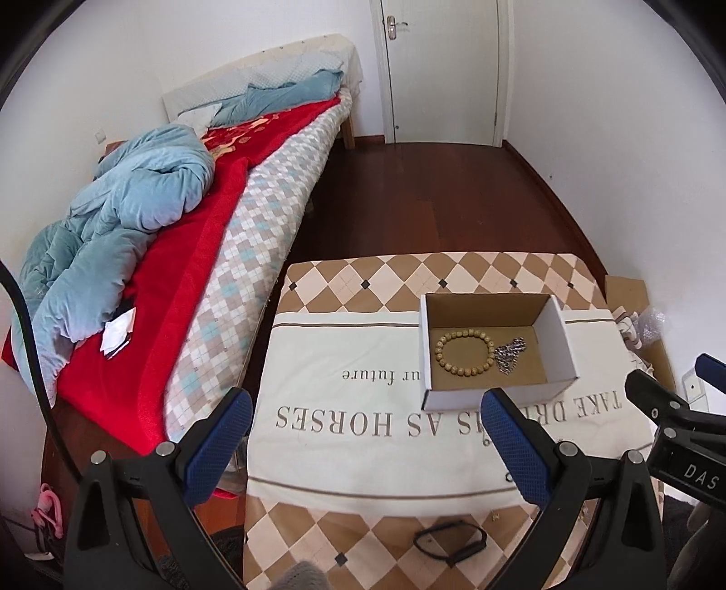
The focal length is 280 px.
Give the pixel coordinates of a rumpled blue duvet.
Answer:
(118,218)

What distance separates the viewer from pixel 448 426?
0.966ft

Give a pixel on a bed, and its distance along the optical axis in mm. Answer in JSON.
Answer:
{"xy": [253, 253], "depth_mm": 512}

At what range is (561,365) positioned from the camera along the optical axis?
270 millimetres

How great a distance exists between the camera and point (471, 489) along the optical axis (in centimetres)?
24.4

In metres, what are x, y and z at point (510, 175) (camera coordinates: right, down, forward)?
(0.949, -0.868, 1.497)

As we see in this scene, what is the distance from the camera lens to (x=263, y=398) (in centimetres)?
33.8

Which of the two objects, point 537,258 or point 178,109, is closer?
point 537,258

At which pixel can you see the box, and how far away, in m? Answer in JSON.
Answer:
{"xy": [453, 399], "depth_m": 0.273}

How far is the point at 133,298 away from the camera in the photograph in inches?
16.29

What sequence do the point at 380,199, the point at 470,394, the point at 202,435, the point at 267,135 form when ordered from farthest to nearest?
the point at 380,199, the point at 267,135, the point at 470,394, the point at 202,435

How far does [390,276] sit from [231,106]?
186.7cm

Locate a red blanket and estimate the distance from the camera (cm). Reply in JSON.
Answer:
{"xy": [149, 326], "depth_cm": 36.1}

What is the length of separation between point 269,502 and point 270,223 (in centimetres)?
53.6

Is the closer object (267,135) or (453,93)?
(267,135)

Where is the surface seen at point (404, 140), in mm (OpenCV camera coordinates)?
(307, -1297, 1872)

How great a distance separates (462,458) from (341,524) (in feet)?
0.51

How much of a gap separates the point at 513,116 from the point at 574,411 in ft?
6.94

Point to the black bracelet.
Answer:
[448,542]

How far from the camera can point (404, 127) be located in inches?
69.87

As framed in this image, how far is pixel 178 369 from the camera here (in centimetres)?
33.6

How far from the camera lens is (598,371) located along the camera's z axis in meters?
0.30
